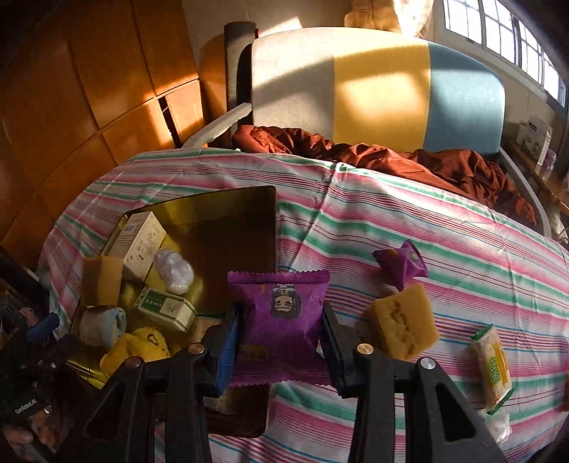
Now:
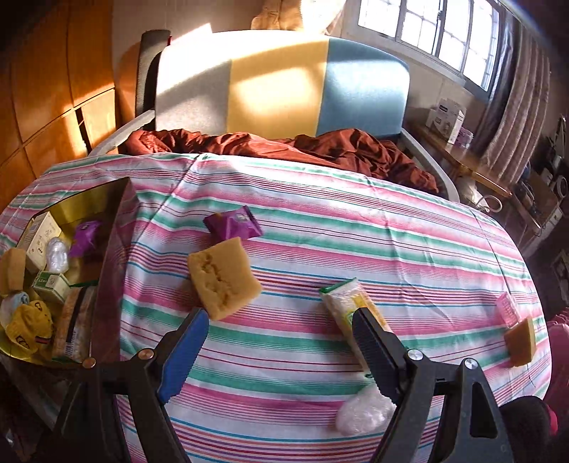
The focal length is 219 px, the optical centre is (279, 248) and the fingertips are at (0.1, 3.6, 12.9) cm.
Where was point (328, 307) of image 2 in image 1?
[477, 353]
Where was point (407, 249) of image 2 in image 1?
[521, 294]
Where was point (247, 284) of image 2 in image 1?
[429, 335]
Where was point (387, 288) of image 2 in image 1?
[508, 333]
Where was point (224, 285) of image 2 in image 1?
[411, 335]
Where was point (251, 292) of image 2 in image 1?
[431, 341]
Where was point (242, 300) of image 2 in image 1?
[422, 348]
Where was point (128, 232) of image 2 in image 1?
[274, 252]
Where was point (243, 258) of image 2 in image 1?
[428, 308]
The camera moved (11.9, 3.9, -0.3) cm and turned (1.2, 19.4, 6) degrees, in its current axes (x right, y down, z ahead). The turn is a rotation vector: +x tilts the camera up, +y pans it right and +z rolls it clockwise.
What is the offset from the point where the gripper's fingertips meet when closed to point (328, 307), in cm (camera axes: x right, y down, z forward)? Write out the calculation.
Same point in image 1: (477, 353)
Lens distortion: too large to triangulate
Estimated depth ≈ 21.3 cm
Right of the camera ≈ 4.9 cm
Down from the camera ≈ 6.0 cm
Offset = (right, down, depth) - fingertips = (4.9, 6.0, 21.3) - (0.1, 3.6, 12.9) = (4.8, 2.4, 8.4) cm
Between the fingers? no
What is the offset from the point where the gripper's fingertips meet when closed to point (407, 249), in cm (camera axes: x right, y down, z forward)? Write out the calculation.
Same point in image 1: (521, 294)
Lens distortion: too large to triangulate
Estimated depth ≈ 29.7 cm
Right of the camera ≈ 19.7 cm
Down from the camera ≈ 0.1 cm
Offset = (right, down, depth) - fingertips = (19.7, 0.1, 29.7) - (0.1, 3.6, 12.9) = (19.6, -3.5, 16.8) cm
Between the fingers? no
